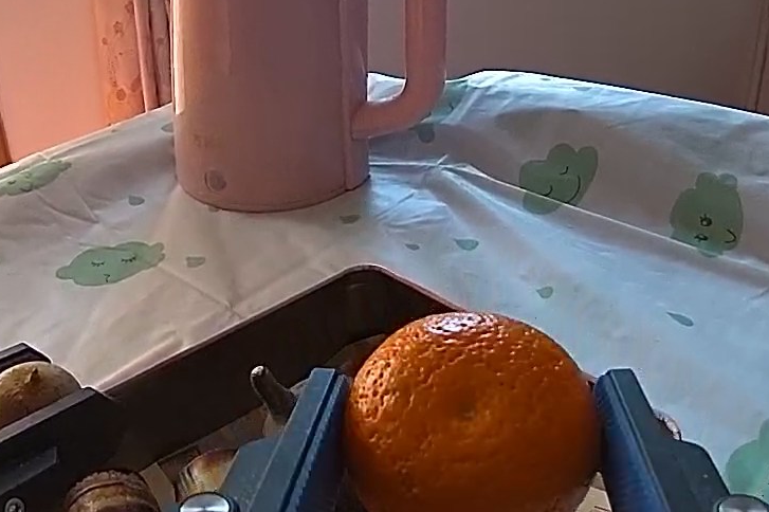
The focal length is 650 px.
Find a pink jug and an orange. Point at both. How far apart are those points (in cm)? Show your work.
Pink jug: pixel (274, 125), depth ≈ 37.9 cm
Orange: pixel (473, 425), depth ≈ 9.8 cm
Difference across the image ≈ 14.7 cm
Depth difference = 37.9 − 9.8 = 28.1 cm
Distance = √(difference across the image² + depth difference²) = √(14.7² + 28.1²) = 31.7 cm
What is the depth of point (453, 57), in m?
1.35
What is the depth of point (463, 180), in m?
0.41
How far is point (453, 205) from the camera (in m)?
0.39
